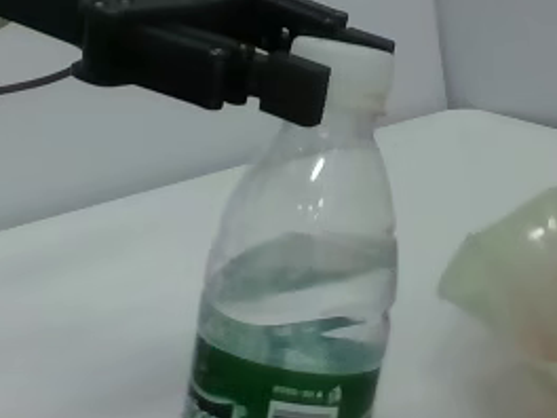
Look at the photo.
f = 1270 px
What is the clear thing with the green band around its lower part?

It's a plastic bottle with a green label.

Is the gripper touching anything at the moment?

Yes, a bottle cap.

Pick the nearer of pixel <401, 127> and the spot at <520, 277>. Format: JSON

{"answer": "spot at <520, 277>"}

What's the camera depth reading for pixel <144, 117>, in centimeters? Format: JSON

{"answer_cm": 94.0}

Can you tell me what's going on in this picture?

A black robotic gripper is holding a clear plastic bottle by its white cap above a white surface, with a pale greenish, shiny object partly visible at the right.

